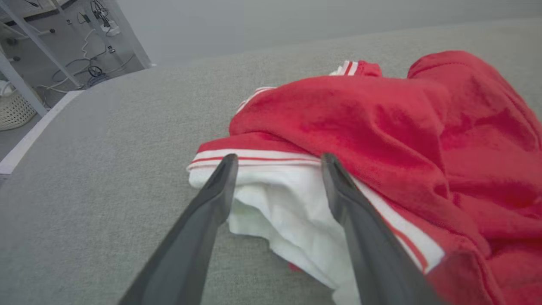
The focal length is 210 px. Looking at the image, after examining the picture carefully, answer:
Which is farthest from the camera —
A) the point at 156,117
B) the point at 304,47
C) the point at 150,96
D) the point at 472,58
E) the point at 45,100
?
the point at 45,100

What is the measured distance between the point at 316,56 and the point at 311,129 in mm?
194

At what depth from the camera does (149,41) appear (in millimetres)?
518

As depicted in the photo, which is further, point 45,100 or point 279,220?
point 45,100

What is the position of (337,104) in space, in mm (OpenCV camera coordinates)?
(38, -28, 120)

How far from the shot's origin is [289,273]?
134mm

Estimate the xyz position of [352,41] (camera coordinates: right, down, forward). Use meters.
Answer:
(0.118, -0.162, 0.299)

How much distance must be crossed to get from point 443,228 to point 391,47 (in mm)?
263

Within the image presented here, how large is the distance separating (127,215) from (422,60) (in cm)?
27.5

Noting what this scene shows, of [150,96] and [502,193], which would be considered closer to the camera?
[502,193]

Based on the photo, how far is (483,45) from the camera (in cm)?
25.8

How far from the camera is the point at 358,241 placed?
6.6cm

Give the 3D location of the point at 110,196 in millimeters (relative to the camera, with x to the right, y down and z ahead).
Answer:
(-142, 39, 183)

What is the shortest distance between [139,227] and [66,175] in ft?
0.40

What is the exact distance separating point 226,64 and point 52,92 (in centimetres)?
131.2

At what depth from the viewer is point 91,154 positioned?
219 millimetres

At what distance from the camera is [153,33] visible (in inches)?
19.87

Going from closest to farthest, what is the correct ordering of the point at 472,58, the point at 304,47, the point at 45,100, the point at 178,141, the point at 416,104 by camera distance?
the point at 416,104 → the point at 472,58 → the point at 178,141 → the point at 304,47 → the point at 45,100

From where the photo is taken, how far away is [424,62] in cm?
16.5

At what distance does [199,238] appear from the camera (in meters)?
0.07

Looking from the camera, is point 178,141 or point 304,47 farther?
point 304,47

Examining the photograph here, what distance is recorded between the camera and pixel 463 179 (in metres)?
0.13

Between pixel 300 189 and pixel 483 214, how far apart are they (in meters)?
0.11
